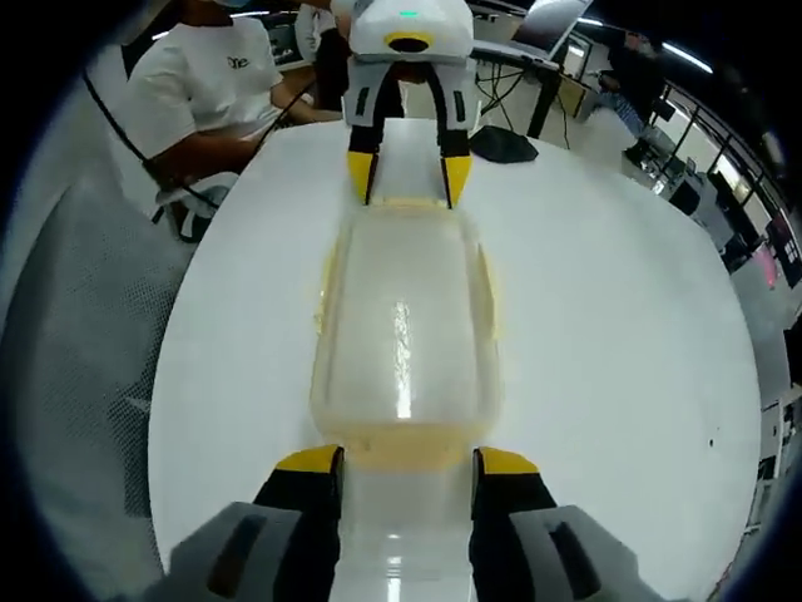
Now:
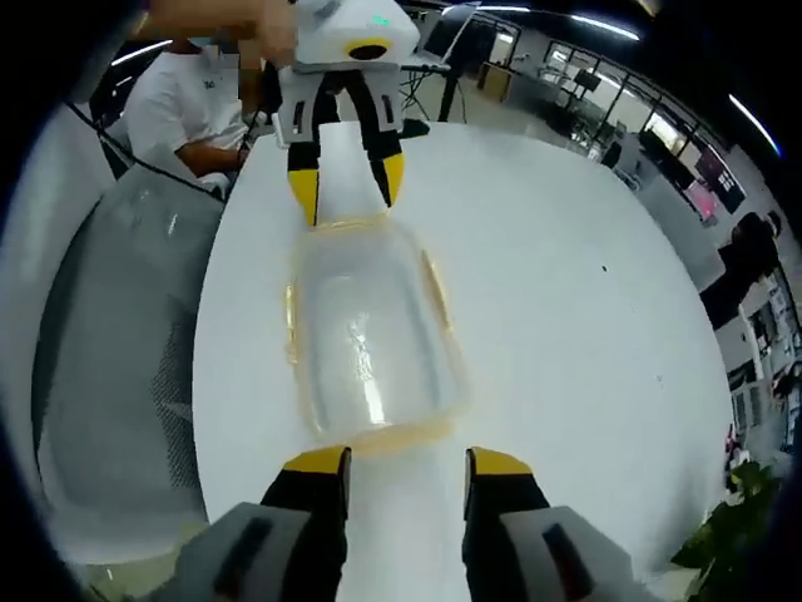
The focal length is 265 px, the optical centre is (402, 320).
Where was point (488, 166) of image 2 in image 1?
[621, 242]
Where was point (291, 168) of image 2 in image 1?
moved
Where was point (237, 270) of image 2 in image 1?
[187, 425]
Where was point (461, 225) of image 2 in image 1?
[589, 400]
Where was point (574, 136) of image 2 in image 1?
[644, 165]
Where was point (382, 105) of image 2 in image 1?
moved
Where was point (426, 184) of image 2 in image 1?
[544, 284]
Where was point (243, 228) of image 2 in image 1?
[200, 331]
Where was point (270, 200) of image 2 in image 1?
[250, 270]
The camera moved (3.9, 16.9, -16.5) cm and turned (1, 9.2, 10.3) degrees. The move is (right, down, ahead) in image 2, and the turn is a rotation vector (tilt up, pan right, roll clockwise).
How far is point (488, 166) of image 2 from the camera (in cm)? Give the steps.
Same point in image 1: (621, 242)
Lens distortion: too large to triangulate
Estimated depth ≈ 43.5 cm
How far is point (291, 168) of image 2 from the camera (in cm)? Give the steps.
Same point in image 1: it moved, so can't triangulate
Estimated depth ≈ 15.8 cm
